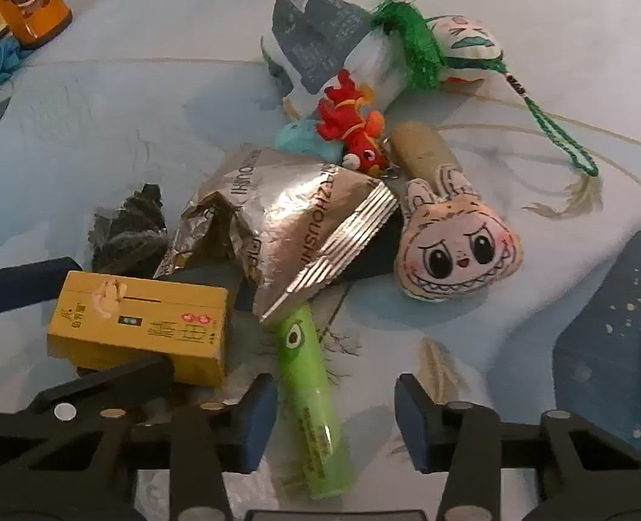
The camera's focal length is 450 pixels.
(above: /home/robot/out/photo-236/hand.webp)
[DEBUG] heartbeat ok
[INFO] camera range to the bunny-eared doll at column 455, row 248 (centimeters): 17.3
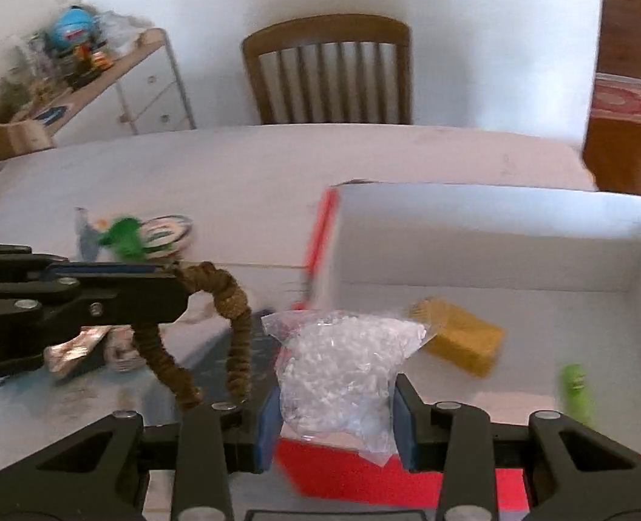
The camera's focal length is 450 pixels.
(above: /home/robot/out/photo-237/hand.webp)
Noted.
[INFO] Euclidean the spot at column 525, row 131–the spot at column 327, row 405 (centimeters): 136.8
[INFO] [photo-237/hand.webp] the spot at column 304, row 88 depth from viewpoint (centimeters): 121.7
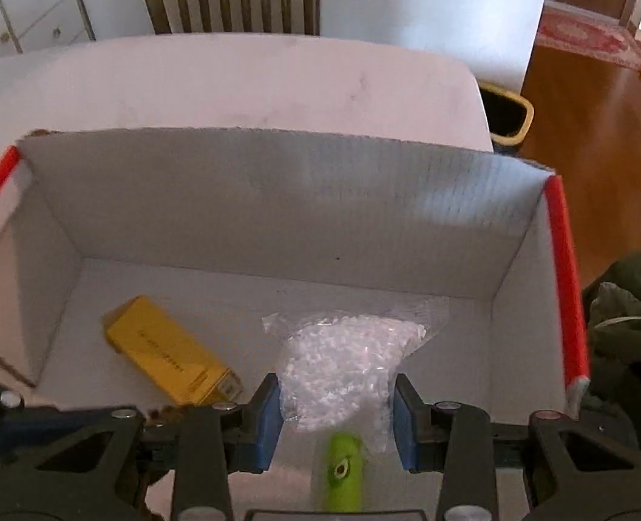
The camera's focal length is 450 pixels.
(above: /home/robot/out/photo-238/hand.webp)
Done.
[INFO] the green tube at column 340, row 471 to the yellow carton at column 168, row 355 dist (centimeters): 10.0
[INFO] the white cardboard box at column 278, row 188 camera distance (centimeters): 21.3
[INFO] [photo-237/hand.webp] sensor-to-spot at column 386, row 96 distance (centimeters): 117.4
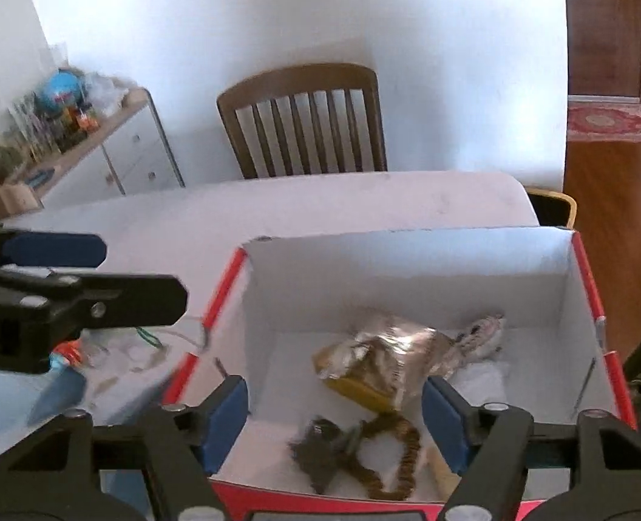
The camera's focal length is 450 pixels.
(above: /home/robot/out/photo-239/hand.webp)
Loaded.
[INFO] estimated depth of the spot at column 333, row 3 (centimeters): 110.0
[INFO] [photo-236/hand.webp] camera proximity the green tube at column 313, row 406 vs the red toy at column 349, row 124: green tube
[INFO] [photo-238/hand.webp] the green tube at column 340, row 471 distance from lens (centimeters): 19.5
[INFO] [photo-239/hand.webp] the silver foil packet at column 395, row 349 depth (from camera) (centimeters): 30.3
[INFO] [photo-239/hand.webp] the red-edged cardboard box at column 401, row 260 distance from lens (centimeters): 36.5
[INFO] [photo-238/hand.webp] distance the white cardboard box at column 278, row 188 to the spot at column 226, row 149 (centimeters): 3.1
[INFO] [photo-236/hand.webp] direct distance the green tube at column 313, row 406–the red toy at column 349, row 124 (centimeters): 13.4
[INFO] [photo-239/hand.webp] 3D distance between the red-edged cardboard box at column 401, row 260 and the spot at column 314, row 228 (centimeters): 22.7
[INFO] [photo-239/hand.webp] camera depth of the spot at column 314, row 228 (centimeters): 57.6
